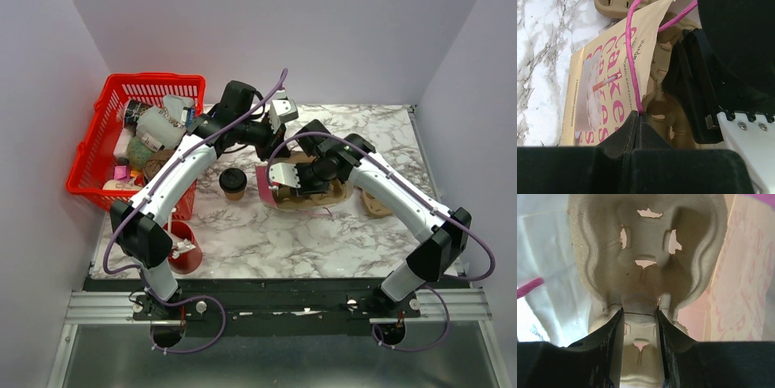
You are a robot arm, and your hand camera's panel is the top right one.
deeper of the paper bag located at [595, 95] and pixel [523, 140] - Pixel [523, 140].
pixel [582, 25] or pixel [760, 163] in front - Pixel [760, 163].
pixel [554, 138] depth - 39.9 cm.
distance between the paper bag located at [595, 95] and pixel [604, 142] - 15.5 cm.
